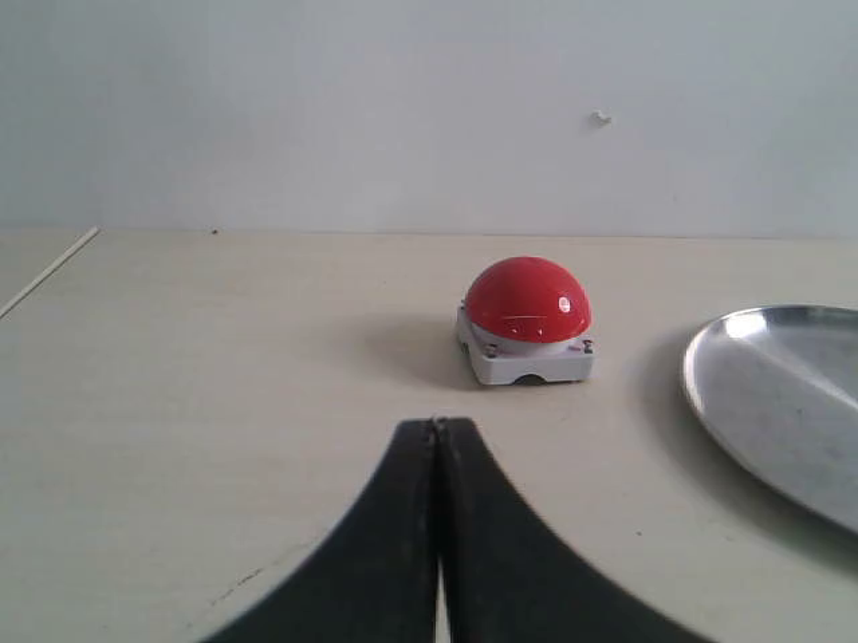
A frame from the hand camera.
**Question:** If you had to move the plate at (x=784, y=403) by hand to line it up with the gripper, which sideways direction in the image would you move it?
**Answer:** left

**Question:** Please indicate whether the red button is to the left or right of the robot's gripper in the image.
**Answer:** right

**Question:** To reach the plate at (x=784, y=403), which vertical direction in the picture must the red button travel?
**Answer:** down

